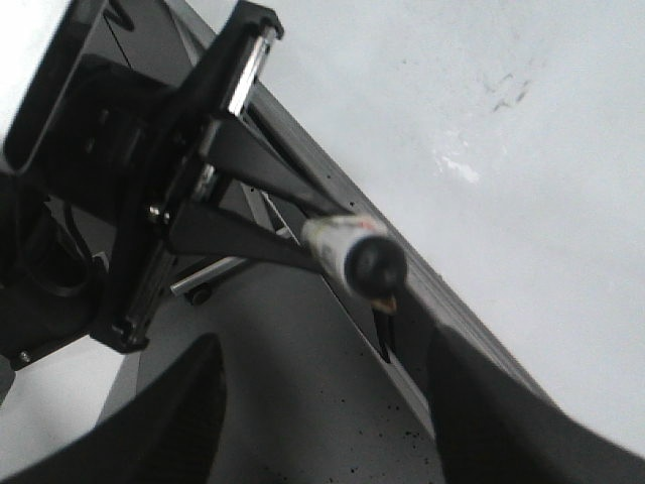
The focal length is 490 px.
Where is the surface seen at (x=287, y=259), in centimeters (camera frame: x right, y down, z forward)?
(-1.5, 1.1, 19.2)

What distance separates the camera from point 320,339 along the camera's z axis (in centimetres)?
124.7

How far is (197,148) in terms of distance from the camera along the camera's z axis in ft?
0.642

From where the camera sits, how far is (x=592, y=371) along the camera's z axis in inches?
8.69

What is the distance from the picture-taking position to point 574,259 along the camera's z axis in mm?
232

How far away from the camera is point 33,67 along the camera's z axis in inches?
5.96

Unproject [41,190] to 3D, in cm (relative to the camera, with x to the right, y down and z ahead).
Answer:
(-12.9, -1.9, 22.5)

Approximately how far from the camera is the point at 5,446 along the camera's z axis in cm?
39.5

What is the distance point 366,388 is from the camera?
1.159m

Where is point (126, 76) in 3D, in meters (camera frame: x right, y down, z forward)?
(-0.083, -0.065, 0.207)

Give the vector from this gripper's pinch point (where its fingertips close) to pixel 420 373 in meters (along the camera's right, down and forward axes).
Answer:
(0.051, 0.046, 0.154)

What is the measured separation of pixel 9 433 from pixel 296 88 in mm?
362

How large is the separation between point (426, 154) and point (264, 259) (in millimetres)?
149

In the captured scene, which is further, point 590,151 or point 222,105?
point 590,151

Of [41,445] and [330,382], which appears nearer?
[41,445]

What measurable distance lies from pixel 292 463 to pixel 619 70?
3.460 ft

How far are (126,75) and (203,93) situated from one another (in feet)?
0.113

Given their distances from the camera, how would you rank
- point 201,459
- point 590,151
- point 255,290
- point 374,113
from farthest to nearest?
point 255,290
point 374,113
point 590,151
point 201,459

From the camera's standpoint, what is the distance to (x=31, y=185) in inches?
8.86

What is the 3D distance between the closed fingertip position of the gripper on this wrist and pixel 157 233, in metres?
0.117

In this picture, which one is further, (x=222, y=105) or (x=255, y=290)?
(x=255, y=290)

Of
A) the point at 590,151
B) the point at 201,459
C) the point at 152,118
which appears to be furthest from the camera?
the point at 590,151

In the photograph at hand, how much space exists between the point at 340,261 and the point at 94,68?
147 mm

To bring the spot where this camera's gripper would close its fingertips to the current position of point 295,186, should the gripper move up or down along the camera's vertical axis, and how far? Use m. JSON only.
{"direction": "up", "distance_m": 0.050}

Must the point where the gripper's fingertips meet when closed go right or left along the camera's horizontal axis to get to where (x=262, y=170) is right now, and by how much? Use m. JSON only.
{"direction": "left", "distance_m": 0.026}

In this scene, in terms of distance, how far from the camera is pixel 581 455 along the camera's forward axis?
64mm

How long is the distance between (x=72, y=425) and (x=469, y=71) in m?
0.398
